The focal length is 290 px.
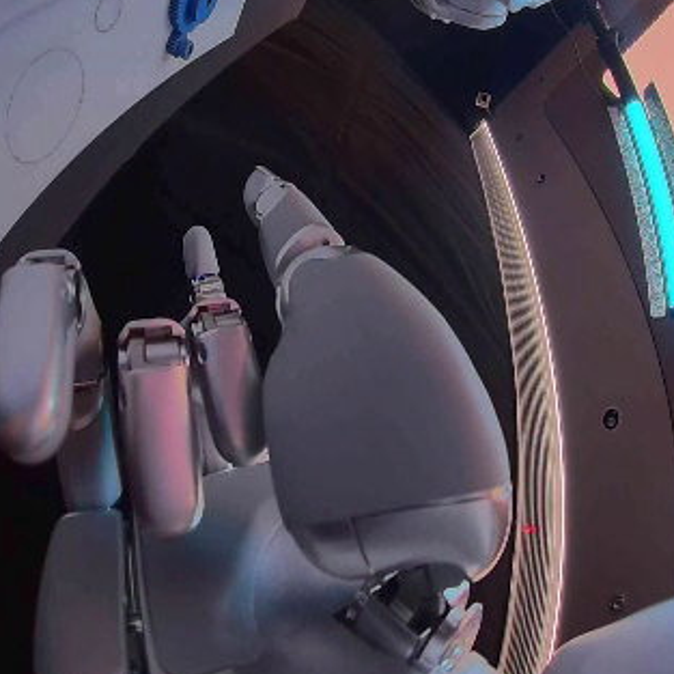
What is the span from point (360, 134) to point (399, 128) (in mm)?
440

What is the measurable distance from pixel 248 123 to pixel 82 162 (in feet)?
2.43

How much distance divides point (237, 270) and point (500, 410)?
1250mm

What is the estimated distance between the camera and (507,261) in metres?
1.77

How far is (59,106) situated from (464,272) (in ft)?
5.02

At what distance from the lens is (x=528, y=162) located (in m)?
1.84

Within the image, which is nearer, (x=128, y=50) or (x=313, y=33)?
(x=128, y=50)

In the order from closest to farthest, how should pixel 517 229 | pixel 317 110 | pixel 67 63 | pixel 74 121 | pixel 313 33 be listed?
pixel 67 63 < pixel 74 121 < pixel 317 110 < pixel 313 33 < pixel 517 229

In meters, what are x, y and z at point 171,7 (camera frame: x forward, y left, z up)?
(0.142, 0.123, 0.210)

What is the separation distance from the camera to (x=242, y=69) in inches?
32.24

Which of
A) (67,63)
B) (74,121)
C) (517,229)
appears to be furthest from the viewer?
(517,229)

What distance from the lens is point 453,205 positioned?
5.183 ft

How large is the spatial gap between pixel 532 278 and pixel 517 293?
4.67 inches

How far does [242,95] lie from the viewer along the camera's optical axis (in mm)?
783

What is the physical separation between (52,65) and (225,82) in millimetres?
895

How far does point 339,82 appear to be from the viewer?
3.947ft

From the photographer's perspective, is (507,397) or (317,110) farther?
(507,397)

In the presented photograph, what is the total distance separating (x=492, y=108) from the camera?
2.35 meters

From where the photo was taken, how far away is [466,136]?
245.4 cm

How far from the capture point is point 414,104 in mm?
1786

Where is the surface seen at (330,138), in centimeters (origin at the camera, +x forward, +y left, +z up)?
(100.5, 0.8, 60.3)

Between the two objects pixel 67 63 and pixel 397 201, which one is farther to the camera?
pixel 397 201

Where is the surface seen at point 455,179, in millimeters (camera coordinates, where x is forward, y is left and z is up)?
(1766, -820, 808)
